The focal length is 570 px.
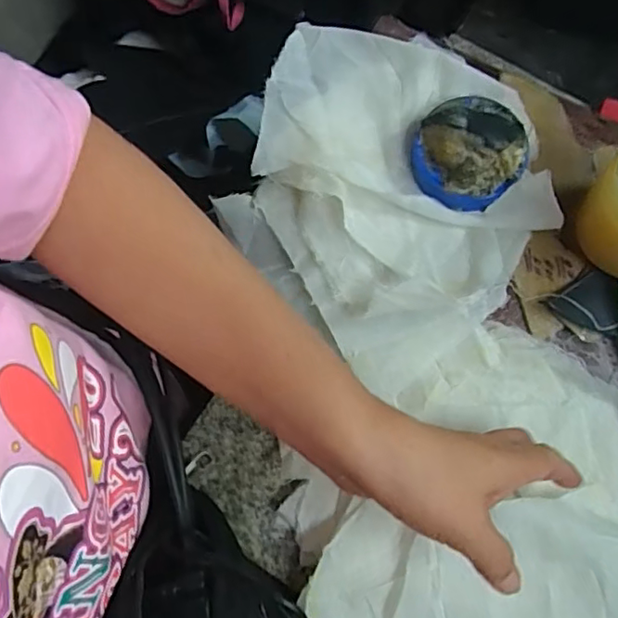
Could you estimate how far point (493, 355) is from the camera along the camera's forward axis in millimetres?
374

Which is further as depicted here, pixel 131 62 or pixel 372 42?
pixel 131 62

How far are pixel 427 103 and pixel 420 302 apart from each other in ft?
0.494

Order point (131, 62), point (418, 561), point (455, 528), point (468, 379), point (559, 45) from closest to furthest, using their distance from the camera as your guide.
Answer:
point (455, 528) → point (418, 561) → point (468, 379) → point (559, 45) → point (131, 62)

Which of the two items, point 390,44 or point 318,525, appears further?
point 390,44

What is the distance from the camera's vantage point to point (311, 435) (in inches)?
10.77

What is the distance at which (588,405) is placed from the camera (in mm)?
375

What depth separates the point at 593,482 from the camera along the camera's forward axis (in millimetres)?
364

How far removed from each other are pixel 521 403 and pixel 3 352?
0.999ft

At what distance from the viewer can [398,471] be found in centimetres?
25.9

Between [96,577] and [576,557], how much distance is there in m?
0.269

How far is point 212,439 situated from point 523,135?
290 millimetres

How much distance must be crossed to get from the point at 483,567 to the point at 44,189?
268mm

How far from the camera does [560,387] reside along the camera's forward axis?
1.238 feet

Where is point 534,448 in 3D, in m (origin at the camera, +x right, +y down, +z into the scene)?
(0.122, 0.076, 0.310)

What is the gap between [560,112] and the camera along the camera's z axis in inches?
16.08

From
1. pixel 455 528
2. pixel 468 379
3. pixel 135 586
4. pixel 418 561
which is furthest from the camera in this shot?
pixel 468 379

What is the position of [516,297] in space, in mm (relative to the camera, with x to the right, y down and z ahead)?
(137, -8, 380)

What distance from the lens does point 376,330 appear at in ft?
1.242

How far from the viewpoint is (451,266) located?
372 millimetres

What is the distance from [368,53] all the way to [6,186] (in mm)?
277

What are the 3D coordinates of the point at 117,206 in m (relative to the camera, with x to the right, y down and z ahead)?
(-0.092, -0.049, 0.275)

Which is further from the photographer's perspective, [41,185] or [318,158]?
[318,158]
